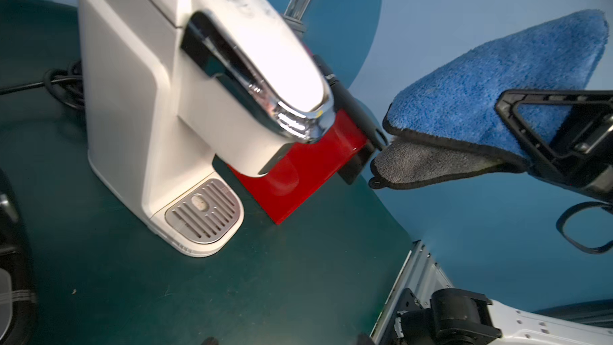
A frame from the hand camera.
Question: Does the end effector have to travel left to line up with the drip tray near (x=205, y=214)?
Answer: Yes

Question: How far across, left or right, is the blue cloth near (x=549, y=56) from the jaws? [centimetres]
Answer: Right: 20.0 cm

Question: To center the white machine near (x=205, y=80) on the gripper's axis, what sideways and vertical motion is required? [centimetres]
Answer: Left: 5.7 cm, up: 8.6 cm

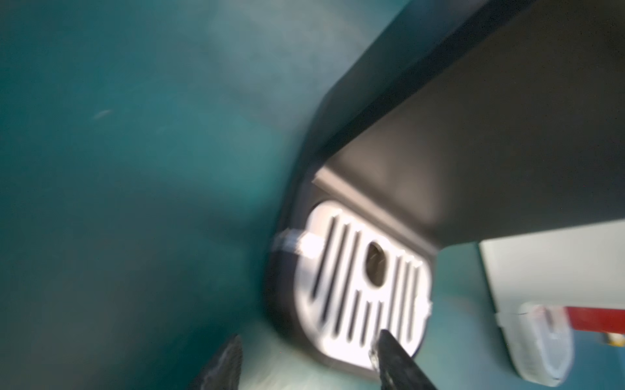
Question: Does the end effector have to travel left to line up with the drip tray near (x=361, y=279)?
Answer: No

